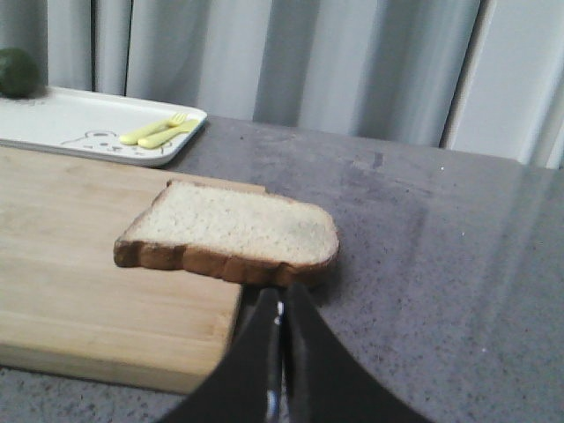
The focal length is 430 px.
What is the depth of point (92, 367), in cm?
20.2
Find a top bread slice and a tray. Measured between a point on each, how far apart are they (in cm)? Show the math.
Top bread slice: pixel (240, 237), depth ~ 28.9 cm
Tray: pixel (73, 122), depth ~ 57.4 cm
Difference across the image ~ 27.5 cm
Depth difference = 57.4 - 28.9 = 28.5 cm
Distance = sqrt(difference across the image**2 + depth difference**2) = sqrt(27.5**2 + 28.5**2) = 39.6 cm
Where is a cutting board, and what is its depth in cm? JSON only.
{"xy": [81, 316], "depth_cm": 22.3}
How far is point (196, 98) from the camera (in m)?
0.79
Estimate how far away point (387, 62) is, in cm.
72.0
